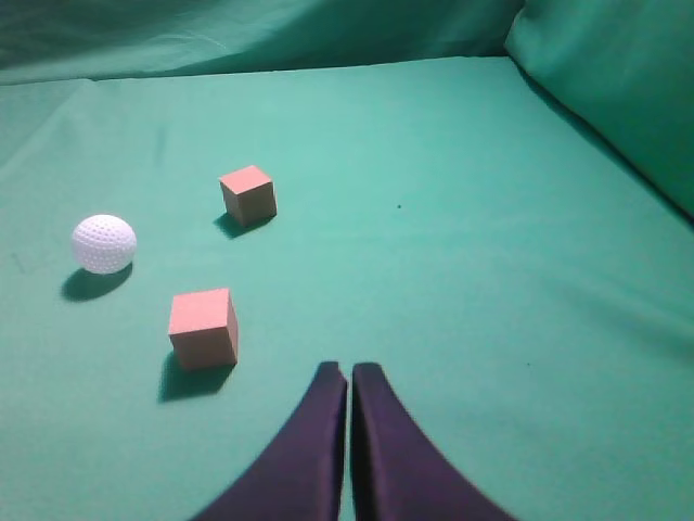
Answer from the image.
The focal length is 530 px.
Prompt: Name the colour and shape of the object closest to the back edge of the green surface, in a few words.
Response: Reddish-pink block

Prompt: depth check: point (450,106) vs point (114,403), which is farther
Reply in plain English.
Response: Looks like point (450,106).

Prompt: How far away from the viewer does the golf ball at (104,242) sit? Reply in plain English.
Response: The golf ball at (104,242) sits about 35.1 cm away.

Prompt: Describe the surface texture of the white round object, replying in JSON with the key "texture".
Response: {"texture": "dimpled"}

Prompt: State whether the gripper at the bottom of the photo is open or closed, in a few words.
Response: Closed or nearly closed

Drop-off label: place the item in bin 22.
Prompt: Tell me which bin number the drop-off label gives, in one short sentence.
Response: The label says bin 22.

